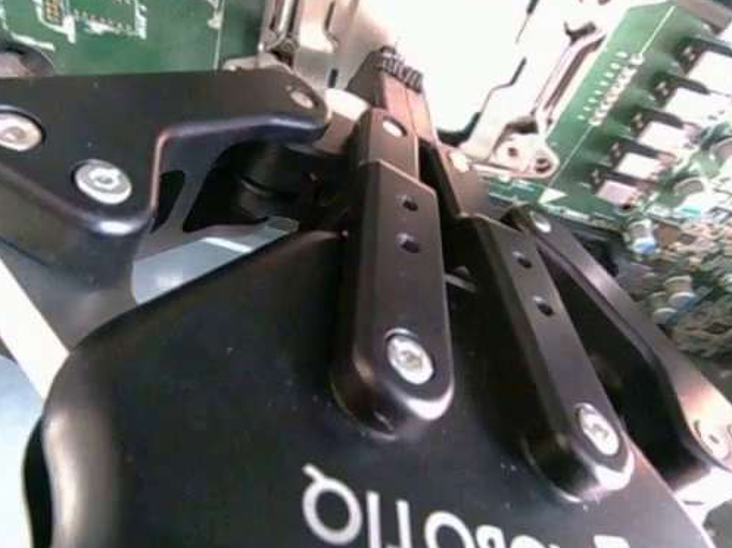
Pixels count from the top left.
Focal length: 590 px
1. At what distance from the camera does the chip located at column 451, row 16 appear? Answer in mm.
about 147 mm
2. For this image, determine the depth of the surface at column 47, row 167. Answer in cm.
about 7.7 cm
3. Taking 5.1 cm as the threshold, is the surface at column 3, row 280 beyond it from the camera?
yes
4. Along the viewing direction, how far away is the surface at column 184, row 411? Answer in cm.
about 6.3 cm
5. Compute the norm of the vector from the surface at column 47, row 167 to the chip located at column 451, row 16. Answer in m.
about 0.108 m
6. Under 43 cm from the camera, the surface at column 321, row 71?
yes
